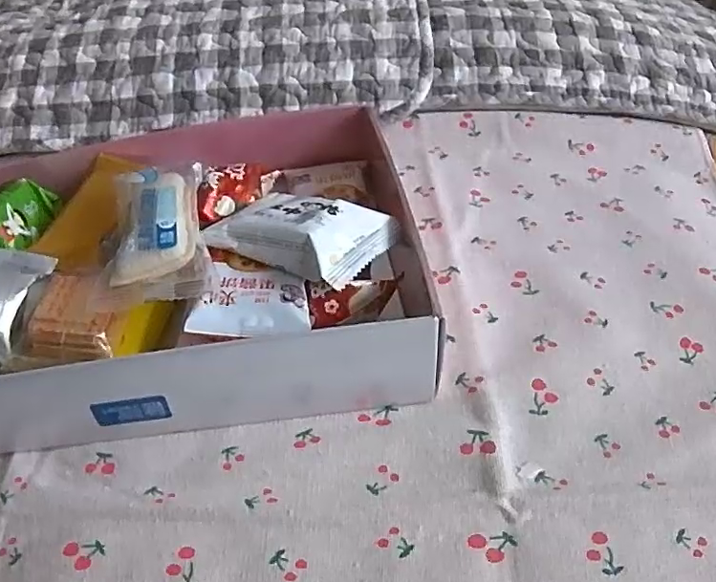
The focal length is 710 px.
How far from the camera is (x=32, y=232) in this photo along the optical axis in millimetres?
359

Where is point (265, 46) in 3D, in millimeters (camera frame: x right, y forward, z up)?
(-61, 473, 172)

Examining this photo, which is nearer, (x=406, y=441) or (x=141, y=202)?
(x=406, y=441)

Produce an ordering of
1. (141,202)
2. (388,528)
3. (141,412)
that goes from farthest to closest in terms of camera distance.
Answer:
(141,202) > (141,412) > (388,528)

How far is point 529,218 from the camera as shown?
0.396 m

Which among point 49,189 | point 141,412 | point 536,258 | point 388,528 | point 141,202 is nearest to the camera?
point 388,528

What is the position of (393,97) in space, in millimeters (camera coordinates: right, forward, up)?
(24, 457, 127)

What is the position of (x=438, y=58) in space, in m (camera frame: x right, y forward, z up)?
(0.055, 0.472, 0.161)

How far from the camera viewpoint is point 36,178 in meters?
0.403

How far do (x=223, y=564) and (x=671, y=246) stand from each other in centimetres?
29.1

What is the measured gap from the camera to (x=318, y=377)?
0.273 m

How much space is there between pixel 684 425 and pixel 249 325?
0.186 metres

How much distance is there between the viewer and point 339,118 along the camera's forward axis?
0.413 m

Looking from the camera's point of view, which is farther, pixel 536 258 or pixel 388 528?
pixel 536 258

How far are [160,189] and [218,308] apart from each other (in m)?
0.072

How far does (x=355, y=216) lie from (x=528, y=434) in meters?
0.118

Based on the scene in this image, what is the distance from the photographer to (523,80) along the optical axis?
464mm

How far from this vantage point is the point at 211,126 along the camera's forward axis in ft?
1.327

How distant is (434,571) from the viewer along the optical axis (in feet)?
0.755

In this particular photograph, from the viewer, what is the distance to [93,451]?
277mm

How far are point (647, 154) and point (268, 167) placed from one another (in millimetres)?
249

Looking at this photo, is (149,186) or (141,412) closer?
(141,412)

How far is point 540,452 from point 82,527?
18.1 cm
